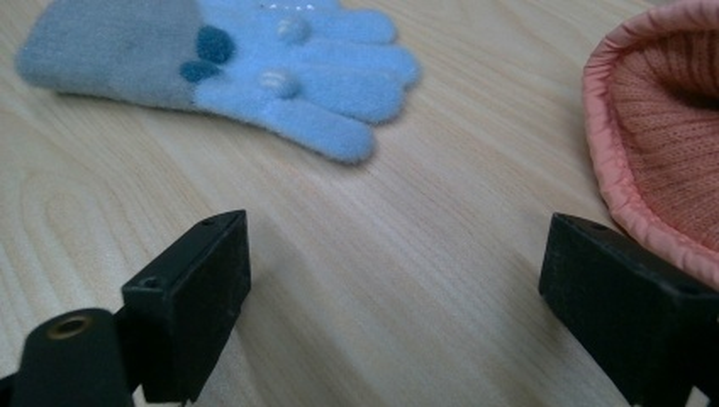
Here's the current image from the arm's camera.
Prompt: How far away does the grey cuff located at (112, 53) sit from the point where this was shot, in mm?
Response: That's 127 millimeters.

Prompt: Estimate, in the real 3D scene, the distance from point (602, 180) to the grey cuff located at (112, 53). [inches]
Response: My estimate is 7 inches.

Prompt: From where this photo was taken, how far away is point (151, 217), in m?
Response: The camera is 0.11 meters from point (151, 217).

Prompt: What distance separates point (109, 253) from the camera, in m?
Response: Close to 0.11 meters.

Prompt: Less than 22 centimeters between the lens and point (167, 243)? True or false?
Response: true

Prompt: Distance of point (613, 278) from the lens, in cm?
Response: Maybe 7 centimeters.

